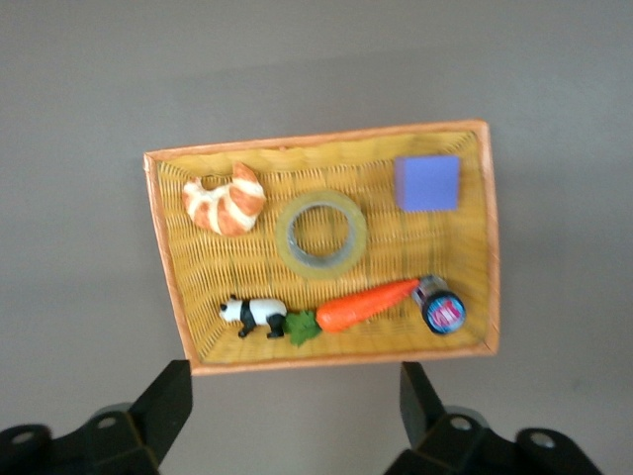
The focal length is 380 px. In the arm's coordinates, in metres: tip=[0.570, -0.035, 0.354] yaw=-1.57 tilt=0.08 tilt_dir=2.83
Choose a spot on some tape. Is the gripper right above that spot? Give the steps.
Tape: pixel (311, 266)
Spot straight below the gripper: (318, 244)
Error right in the picture: about -0.008 m
Error up in the picture: about -0.021 m
Picture right, in the arm's axes = (cos(yaw), sin(yaw)) = (cos(-1.57), sin(-1.57)) = (0.001, -1.000)
Picture up, in the arm's axes = (-sin(yaw), cos(yaw)) = (1.000, 0.001)
Move = error right * picture right + error up * picture up = -0.008 * (0.001, -1.000) + (-0.021) * (1.000, 0.001) = (-0.021, 0.008) m
Target = tip + move = (0.570, -0.035) + (-0.021, 0.008) = (0.549, -0.027) m
Length of the move = sqrt((-0.021)^2 + 0.008^2) = 0.022 m
Lined up (within 0.02 m)? 0.022 >= 0.02, so no
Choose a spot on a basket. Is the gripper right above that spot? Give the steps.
Basket: pixel (453, 244)
Spot straight below the gripper: (318, 244)
Error right in the picture: about 0.177 m
Error up in the picture: about -0.002 m
Picture right, in the arm's axes = (cos(yaw), sin(yaw)) = (cos(-1.57), sin(-1.57)) = (0.001, -1.000)
Picture up, in the arm's axes = (-sin(yaw), cos(yaw)) = (1.000, 0.001)
Move = error right * picture right + error up * picture up = 0.177 * (0.001, -1.000) + (-0.002) * (1.000, 0.001) = (-0.002, -0.177) m
Target = tip + move = (0.570, -0.035) + (-0.002, -0.177) = (0.568, -0.212) m
Length of the move = sqrt((-0.002)^2 + (-0.177)^2) = 0.177 m
Lined up (within 0.02 m)? 0.177 >= 0.02, so no
